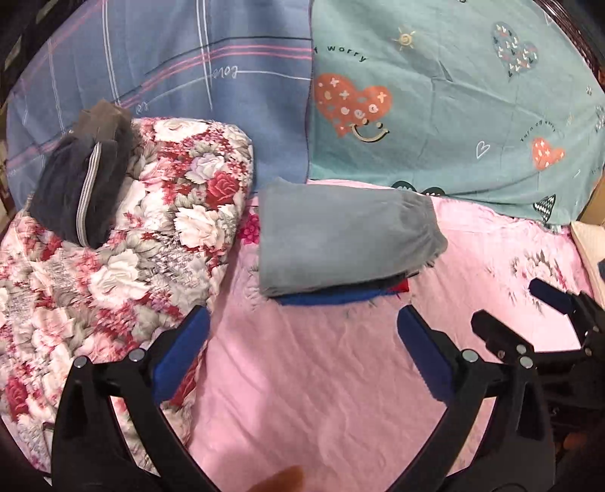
Operator: How far does the camera sit from the pink bedsheet at pixel (321, 397)?
Robot: About 25.9 centimetres.
Operator: the depth at the floral quilt at pixel (151, 226)?
Robot: The camera is 28.8 centimetres from the floral quilt at pixel (151, 226).
Operator: What distance separates the pink bedsheet at pixel (321, 397) from the floral quilt at pixel (151, 226)?
Robot: That's roughly 33.8 centimetres.
Operator: Say which is nearer to the lens: pixel (283, 265) or pixel (159, 81).
Robot: That's pixel (283, 265).
Operator: Please tell me the depth of pixel (379, 209) as seen from the camera.
Robot: About 34.3 centimetres.
Operator: If I'm looking through this camera, how far away is pixel (385, 325)?
Robot: The depth is 33.5 centimetres.
Operator: From where this photo was taken, how far away is pixel (141, 326)?
Robot: 21.8 centimetres from the camera.
Operator: Less than 30 centimetres from the camera: is that where pixel (381, 302) is?
Robot: No.
